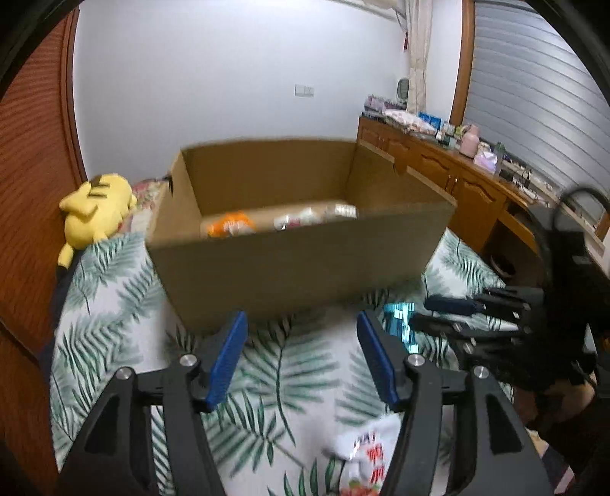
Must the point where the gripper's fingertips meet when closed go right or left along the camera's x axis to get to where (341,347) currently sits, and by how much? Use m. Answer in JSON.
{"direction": "right", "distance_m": 0.040}

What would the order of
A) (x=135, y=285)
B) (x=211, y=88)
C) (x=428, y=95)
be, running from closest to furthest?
(x=135, y=285)
(x=211, y=88)
(x=428, y=95)

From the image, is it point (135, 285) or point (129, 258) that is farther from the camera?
point (129, 258)

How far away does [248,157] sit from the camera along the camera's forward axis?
0.340 meters

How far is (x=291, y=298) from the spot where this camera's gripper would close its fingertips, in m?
0.092

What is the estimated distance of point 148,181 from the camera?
3.386ft

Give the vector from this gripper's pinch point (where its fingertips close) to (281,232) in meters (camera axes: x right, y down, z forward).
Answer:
(-0.014, -0.049, 0.030)

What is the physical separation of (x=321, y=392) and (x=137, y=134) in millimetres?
2065

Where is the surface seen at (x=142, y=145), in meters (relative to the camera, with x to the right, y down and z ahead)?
(-1.299, -0.869, 1.424)

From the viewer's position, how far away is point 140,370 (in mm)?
170

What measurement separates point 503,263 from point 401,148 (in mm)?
1172

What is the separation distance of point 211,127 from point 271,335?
6.210 feet

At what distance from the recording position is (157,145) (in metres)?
1.483

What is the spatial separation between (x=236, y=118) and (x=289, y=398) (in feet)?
6.459

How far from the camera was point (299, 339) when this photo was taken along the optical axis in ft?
0.744

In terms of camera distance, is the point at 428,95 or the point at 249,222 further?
the point at 428,95

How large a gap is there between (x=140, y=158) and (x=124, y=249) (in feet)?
5.827

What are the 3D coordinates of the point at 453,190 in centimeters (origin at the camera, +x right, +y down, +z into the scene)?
(97.7, -40.8, 125.3)

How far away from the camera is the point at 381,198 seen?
0.360 meters

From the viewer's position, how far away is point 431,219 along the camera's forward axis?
0.221m

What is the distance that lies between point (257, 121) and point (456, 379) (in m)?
2.056

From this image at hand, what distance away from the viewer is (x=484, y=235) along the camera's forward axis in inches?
43.06

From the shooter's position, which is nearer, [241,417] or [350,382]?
[241,417]

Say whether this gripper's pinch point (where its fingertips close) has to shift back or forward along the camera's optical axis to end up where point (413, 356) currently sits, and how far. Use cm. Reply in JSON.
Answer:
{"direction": "back", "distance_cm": 5.5}

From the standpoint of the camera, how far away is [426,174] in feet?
4.746

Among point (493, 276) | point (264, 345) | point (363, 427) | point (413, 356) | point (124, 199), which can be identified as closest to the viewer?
point (413, 356)

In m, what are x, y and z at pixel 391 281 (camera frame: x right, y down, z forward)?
(0.111, 0.035, 0.278)
